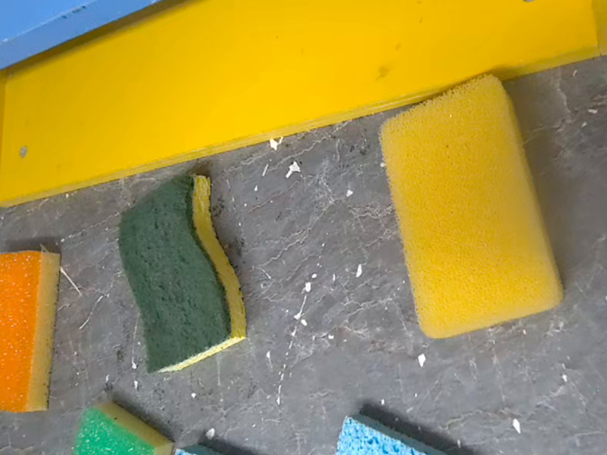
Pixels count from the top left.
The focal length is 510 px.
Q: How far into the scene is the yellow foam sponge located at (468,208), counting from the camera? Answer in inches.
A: 9.6 in, roughly.
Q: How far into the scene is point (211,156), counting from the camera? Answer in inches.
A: 15.2 in, roughly.
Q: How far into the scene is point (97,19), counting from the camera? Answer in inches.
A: 9.2 in, roughly.
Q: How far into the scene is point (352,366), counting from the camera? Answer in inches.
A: 11.7 in, roughly.
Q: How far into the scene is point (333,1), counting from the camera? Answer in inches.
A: 12.9 in, roughly.
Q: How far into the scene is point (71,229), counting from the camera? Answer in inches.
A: 18.3 in, roughly.
